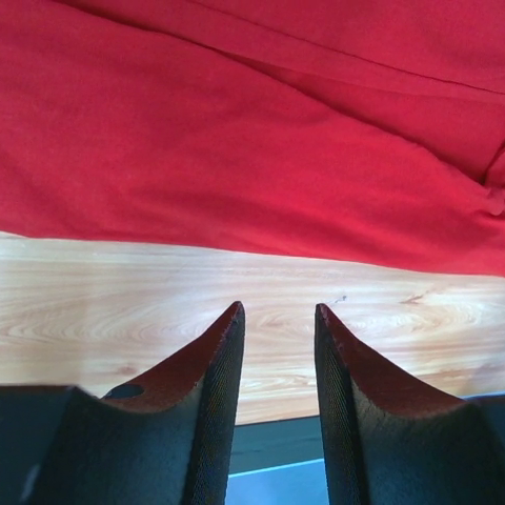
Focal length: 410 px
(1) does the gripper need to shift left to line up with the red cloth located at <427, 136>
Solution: no
